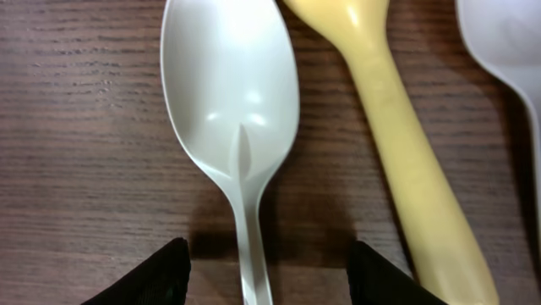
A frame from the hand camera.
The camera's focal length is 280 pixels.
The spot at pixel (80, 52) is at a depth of 8.5 centimetres.
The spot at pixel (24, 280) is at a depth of 10.4 centimetres.
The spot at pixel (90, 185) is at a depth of 9.4 centimetres.
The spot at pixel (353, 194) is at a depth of 9.2 centimetres.
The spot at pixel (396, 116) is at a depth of 8.0 centimetres.
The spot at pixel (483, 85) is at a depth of 8.2 centimetres.
